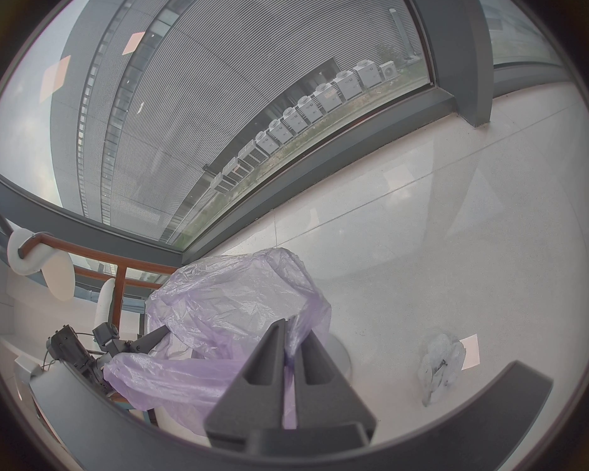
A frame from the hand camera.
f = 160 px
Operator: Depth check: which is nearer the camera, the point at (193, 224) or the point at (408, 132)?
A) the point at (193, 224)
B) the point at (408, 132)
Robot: B) the point at (408, 132)
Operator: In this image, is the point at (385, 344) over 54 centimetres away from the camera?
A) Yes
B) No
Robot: B) No
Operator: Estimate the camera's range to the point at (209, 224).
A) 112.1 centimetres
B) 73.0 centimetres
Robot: B) 73.0 centimetres
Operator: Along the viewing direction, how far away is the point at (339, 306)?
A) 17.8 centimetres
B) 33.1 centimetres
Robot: B) 33.1 centimetres
